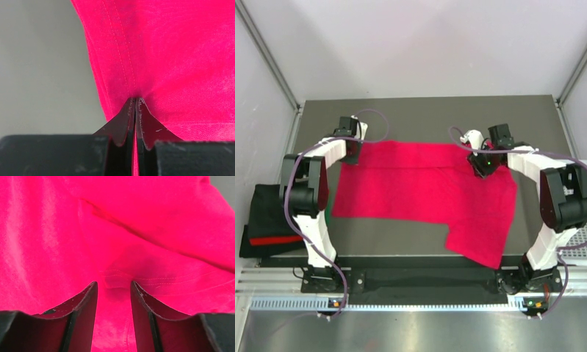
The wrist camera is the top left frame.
Question: sideways move needed to align with the shirt located at (195,34)? Use centimetres. Reply in plain English.
Answer: I'd say 3.7 centimetres to the right.

Question: How far does the TCP still need to travel forward to reach the level of the shirt located at (195,34)? Use centimetres. Reply in plain English.
Answer: It's 1.7 centimetres.

